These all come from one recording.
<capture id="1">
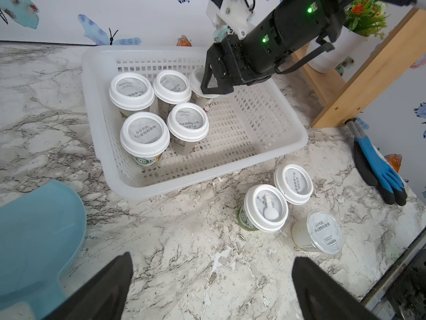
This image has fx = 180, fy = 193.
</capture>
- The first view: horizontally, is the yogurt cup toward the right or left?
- Left.
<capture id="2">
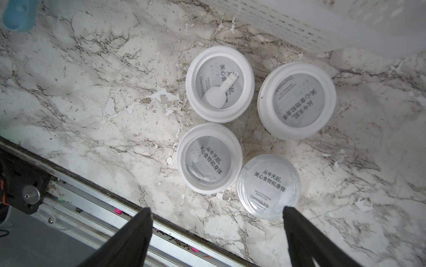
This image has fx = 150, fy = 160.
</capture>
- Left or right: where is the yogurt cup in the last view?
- Right.
